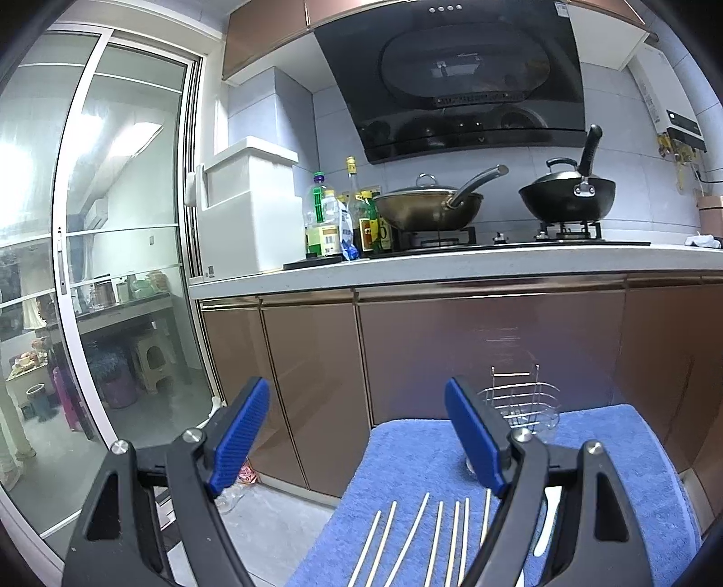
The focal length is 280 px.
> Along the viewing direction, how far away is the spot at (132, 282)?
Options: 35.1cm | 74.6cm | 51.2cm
74.6cm
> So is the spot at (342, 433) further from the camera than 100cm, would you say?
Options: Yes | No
No
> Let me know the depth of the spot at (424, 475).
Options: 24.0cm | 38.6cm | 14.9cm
38.6cm
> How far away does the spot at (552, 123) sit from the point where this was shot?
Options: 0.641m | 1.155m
0.641m
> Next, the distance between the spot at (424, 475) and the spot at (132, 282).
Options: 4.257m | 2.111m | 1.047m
1.047m
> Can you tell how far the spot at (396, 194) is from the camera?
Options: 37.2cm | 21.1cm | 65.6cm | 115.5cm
65.6cm
